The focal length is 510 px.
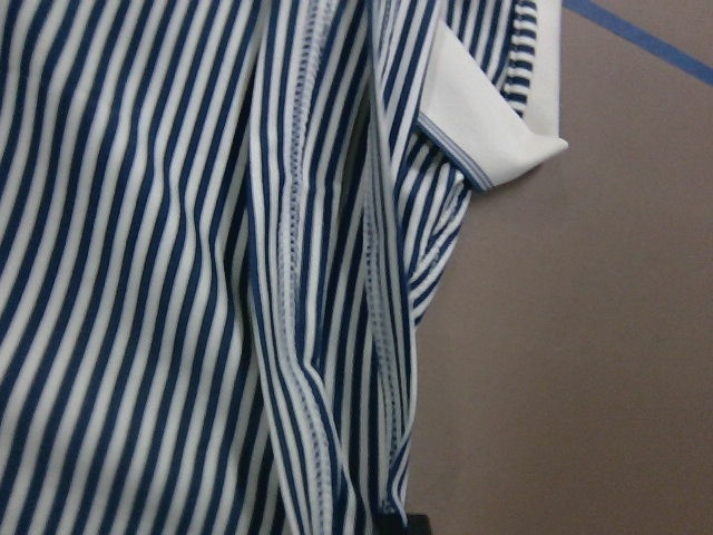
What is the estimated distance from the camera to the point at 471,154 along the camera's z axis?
0.649ft

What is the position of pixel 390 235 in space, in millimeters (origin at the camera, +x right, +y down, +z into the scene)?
(11, -10, 176)

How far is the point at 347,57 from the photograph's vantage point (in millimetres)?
186

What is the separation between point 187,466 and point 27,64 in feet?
0.431

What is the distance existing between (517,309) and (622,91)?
0.402ft

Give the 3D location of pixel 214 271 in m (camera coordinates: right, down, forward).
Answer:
(-0.047, 0.002, 0.169)

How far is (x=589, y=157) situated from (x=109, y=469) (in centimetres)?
22.3

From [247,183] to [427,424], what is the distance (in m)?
0.106

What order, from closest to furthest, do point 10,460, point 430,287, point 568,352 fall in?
point 10,460, point 430,287, point 568,352

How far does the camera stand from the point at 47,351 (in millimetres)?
151

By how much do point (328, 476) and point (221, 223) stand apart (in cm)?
9.0

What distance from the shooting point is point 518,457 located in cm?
19.8

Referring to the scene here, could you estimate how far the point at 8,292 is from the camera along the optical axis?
151 millimetres

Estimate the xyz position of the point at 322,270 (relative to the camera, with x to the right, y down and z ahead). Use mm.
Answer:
(-12, 2, 180)

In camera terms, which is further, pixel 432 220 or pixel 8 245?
pixel 432 220

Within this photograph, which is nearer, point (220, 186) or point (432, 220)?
point (220, 186)

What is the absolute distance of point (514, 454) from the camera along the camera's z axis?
19.7 cm

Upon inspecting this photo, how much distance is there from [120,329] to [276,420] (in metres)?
0.056

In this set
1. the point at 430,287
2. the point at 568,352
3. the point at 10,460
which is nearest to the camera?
the point at 10,460

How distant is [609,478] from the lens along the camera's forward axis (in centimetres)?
21.2

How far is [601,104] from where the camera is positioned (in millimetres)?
237

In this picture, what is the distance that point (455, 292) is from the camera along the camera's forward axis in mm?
197
